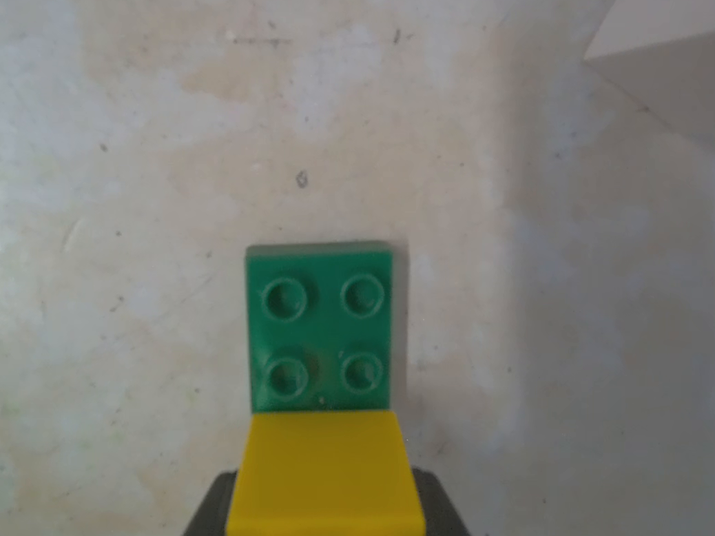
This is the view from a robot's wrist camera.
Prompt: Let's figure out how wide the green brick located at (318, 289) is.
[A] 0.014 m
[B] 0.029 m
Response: B

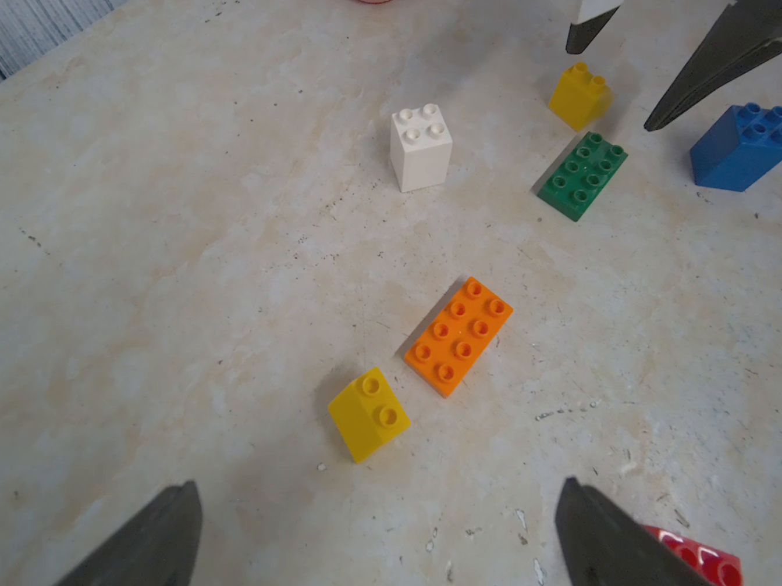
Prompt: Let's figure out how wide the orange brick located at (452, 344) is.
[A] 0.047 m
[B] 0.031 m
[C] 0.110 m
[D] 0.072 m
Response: B

